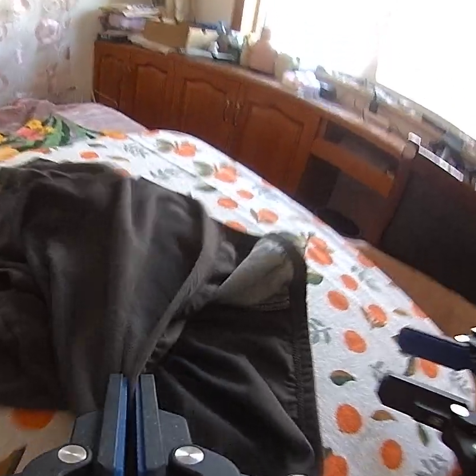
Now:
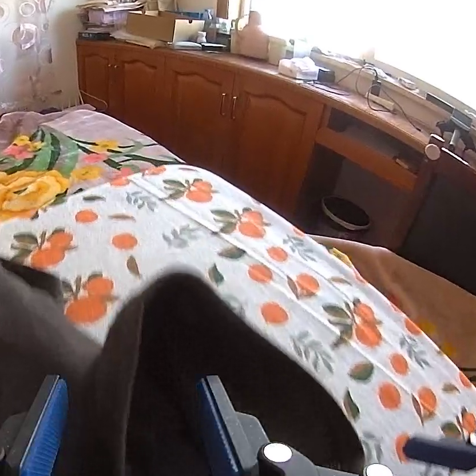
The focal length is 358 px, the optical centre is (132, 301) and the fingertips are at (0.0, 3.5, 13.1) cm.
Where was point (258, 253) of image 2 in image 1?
[228, 192]
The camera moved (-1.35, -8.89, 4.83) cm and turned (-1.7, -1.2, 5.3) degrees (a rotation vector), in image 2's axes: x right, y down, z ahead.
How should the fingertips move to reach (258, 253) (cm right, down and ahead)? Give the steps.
Match in image 1: (228, 192)
Lens distortion: too large to triangulate
Depth by eye: about 28.6 cm
Right of the camera: about 10.6 cm
Down from the camera: about -4.0 cm
Offset = (right, down, depth) - fingertips = (10.6, -4.0, 28.6) - (0.0, 3.5, 13.1) = (10.6, -7.5, 15.5) cm
Would closing now pinch that exact spot? no
